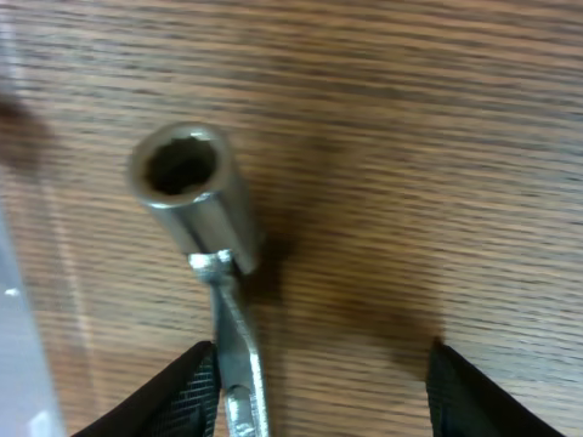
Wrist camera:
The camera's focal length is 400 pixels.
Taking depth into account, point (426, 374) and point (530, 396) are 2.7 cm apart.
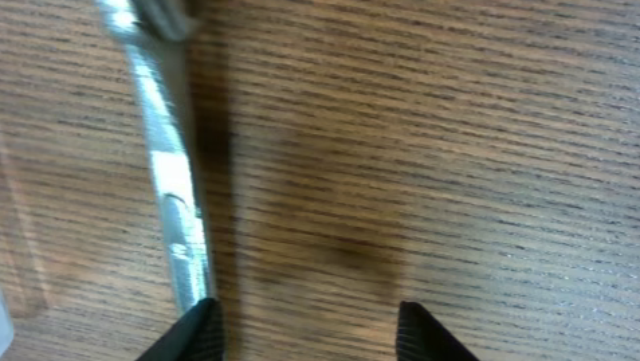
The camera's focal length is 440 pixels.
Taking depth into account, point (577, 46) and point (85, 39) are 9.0 cm apart.
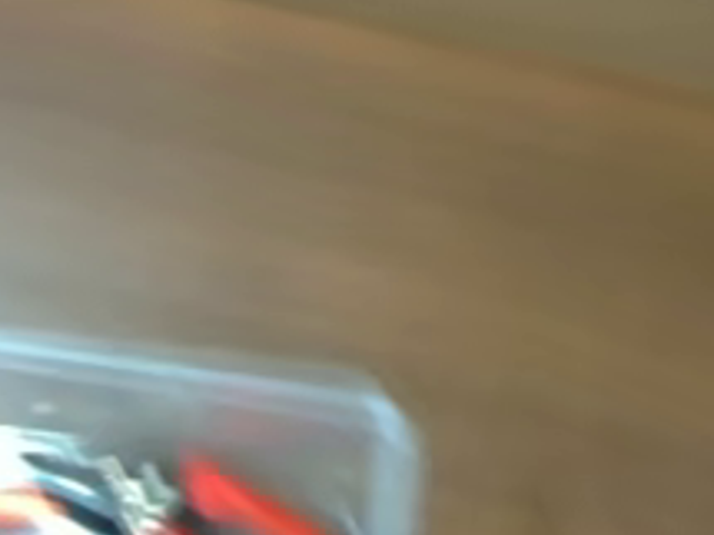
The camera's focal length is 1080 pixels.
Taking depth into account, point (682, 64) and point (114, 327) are 30.5 cm apart.
